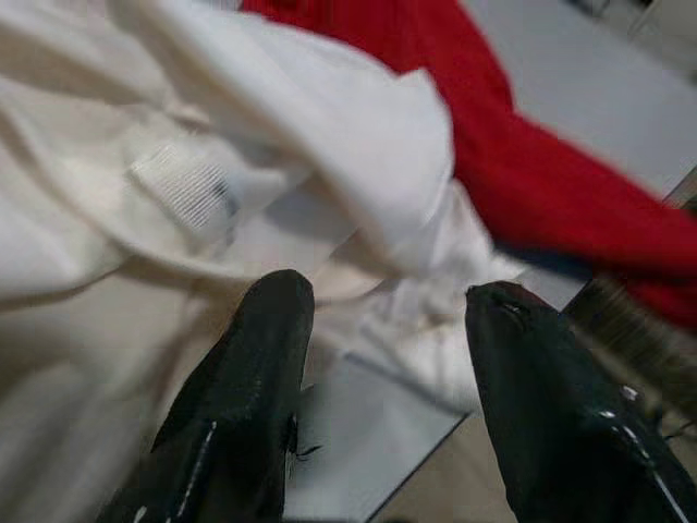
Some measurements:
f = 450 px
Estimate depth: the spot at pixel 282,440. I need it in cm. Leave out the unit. 6.9
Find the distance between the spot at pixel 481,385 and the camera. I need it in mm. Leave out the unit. 91
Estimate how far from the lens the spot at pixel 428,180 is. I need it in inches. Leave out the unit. 5.7
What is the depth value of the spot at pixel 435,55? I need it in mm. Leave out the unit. 260
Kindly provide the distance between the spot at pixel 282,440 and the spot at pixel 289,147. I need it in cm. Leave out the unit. 7.6
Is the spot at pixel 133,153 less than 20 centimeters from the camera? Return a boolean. true
